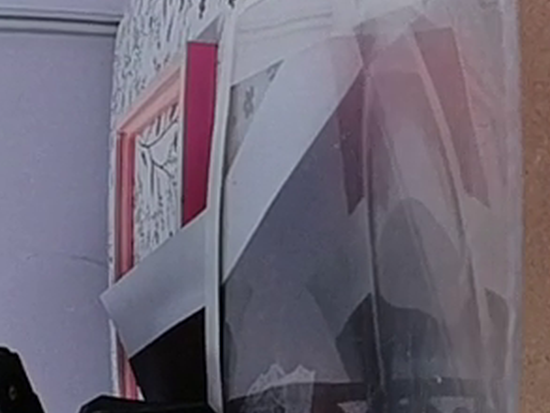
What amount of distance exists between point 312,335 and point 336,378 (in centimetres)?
2.5

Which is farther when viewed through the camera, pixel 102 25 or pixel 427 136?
pixel 102 25

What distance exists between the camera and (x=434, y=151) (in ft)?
0.570

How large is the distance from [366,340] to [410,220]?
0.047 metres

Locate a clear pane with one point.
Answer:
(380, 276)

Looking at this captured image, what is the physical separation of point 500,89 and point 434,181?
35mm

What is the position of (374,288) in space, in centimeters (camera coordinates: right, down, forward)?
(3.2, 2.6, 20.5)

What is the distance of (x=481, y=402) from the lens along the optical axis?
150 millimetres

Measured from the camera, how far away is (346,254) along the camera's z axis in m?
0.223

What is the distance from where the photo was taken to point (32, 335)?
0.903 m

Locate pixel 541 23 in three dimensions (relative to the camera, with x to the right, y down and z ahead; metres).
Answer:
(0.061, -0.044, 0.136)

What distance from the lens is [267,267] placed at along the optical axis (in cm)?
29.2

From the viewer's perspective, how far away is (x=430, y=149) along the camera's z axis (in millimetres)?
176

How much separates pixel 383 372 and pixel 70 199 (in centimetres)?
81.8

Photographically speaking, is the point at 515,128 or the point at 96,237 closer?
the point at 515,128

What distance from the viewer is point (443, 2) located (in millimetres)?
172

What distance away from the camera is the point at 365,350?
0.686 feet

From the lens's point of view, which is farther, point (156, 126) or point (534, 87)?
point (156, 126)
